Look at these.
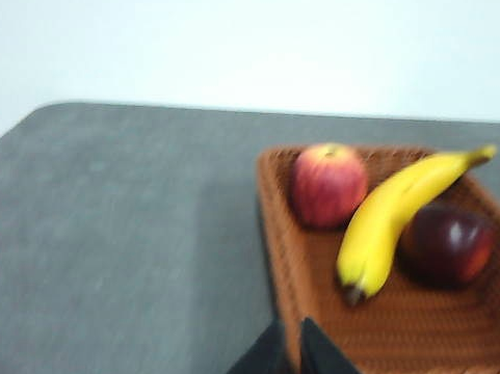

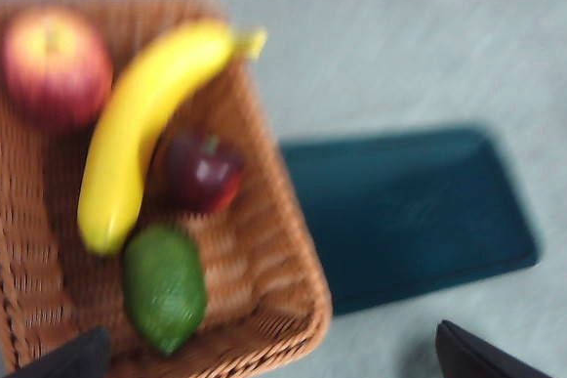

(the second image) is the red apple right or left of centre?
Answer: left
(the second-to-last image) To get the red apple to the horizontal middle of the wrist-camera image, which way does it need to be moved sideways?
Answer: left
